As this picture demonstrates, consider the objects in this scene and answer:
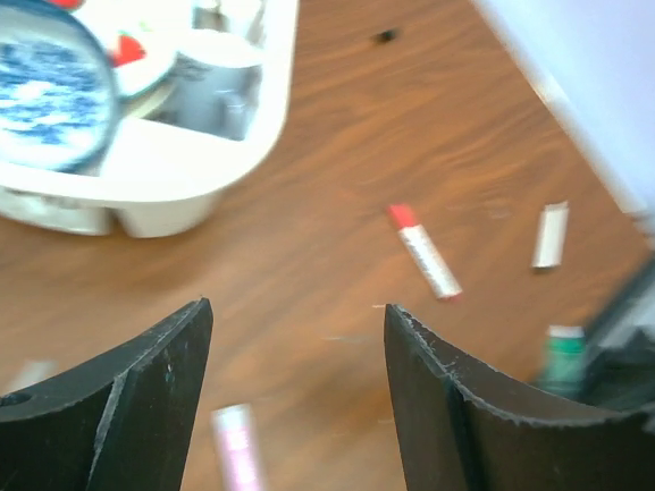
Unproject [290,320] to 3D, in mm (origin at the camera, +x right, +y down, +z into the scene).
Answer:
(-36, 71, 421)

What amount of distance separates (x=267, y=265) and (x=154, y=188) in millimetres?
191

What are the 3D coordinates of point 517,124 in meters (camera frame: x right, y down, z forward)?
(0.264, -0.170, 0.616)

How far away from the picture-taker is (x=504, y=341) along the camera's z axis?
0.497 m

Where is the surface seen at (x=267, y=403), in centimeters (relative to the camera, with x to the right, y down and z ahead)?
(-5.3, 13.9, 39.1)

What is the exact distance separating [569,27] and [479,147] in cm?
27.5

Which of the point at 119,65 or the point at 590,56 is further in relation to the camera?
the point at 590,56

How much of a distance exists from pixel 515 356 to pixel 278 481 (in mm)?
289

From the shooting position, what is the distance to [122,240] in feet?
1.278

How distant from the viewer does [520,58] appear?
0.667m

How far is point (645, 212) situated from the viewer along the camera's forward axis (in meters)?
0.692

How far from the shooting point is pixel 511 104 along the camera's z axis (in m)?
0.626

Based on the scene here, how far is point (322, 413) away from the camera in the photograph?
404mm

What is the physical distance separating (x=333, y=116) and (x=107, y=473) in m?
0.478

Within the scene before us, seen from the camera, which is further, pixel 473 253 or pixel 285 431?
pixel 473 253

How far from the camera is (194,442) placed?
0.362 m

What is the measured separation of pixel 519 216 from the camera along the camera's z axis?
22.20 inches

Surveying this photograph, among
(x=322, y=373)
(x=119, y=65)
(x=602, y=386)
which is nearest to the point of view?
(x=119, y=65)

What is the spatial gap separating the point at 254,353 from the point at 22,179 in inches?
9.32

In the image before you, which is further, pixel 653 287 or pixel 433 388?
pixel 653 287

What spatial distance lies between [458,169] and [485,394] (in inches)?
20.03

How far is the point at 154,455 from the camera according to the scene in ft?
0.322

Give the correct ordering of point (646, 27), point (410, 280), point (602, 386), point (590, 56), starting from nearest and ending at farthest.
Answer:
point (410, 280) < point (602, 386) < point (646, 27) < point (590, 56)
